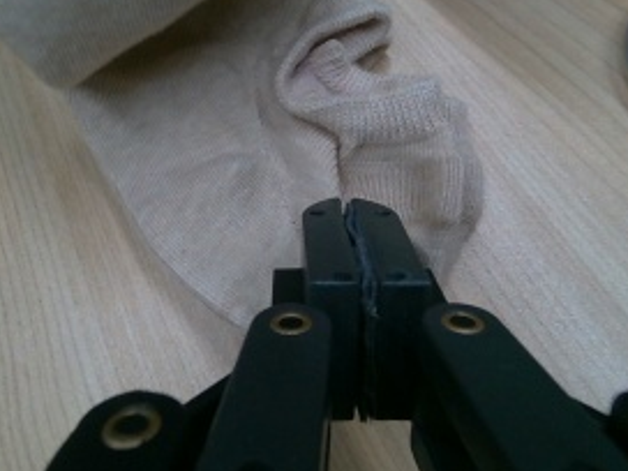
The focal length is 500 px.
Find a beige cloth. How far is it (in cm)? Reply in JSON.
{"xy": [243, 121], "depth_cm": 13.2}
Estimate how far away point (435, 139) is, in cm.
11.3
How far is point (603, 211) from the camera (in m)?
0.117
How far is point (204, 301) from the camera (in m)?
0.113
